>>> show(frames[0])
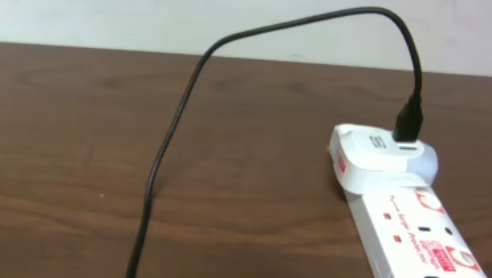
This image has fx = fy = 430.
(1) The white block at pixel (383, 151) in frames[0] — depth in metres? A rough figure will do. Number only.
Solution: 0.33
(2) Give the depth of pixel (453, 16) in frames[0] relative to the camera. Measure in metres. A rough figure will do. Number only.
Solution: 0.61
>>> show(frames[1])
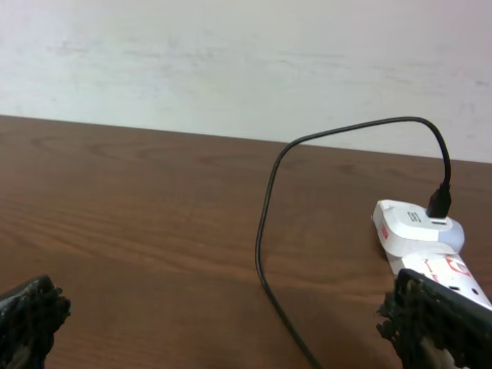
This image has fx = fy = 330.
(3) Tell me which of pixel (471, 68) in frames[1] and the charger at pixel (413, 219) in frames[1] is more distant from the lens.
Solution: pixel (471, 68) in frames[1]
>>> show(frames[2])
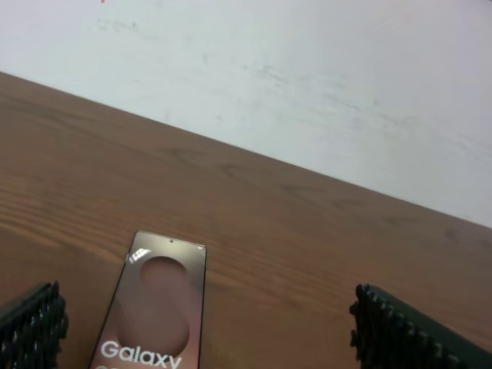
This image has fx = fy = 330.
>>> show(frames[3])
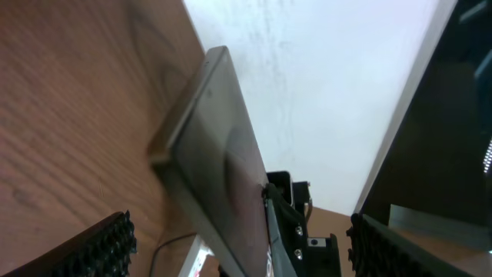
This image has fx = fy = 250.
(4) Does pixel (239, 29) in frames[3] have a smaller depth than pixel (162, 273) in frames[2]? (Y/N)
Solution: N
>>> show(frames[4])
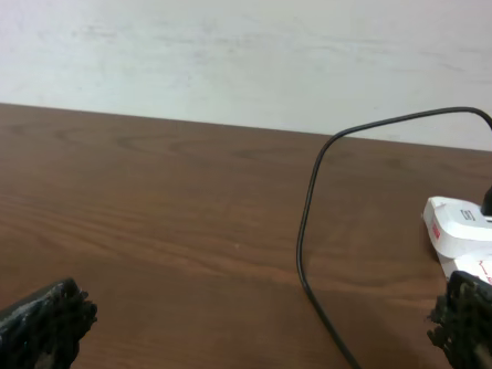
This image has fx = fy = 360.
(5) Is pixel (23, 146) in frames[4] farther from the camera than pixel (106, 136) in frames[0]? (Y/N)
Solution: Y
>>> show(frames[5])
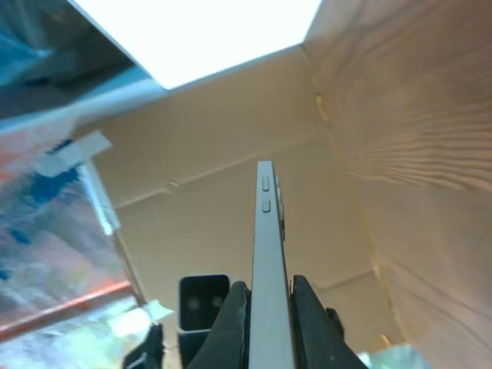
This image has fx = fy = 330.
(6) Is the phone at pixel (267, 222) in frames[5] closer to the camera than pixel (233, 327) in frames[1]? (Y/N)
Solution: Y
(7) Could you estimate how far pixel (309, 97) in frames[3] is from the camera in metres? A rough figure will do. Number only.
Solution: 0.50
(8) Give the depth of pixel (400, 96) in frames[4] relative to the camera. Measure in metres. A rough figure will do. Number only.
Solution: 0.56
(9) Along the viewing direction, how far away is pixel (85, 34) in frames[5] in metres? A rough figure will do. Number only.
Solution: 0.73
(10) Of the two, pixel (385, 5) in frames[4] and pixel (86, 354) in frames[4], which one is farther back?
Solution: pixel (385, 5) in frames[4]
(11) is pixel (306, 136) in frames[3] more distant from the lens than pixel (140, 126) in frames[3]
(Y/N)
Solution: Y
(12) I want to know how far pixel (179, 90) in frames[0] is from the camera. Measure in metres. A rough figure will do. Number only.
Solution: 0.49
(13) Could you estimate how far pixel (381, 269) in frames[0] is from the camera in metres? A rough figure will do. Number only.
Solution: 0.29
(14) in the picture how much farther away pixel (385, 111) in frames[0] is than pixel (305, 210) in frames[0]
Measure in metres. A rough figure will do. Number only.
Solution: 0.15
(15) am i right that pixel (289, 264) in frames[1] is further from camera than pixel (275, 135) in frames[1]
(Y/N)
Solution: N
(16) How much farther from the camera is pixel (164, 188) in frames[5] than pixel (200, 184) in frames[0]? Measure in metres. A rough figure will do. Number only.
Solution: 0.49
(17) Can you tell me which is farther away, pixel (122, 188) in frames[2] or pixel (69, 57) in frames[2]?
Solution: pixel (69, 57) in frames[2]
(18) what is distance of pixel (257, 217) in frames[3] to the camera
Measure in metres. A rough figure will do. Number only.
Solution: 0.13
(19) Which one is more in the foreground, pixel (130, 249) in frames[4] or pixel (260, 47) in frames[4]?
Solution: pixel (130, 249) in frames[4]
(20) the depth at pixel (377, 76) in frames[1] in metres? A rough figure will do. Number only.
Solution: 0.56
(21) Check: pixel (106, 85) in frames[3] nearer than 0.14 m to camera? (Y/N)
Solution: N
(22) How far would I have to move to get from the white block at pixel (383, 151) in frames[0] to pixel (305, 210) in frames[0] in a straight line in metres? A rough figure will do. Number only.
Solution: 0.07
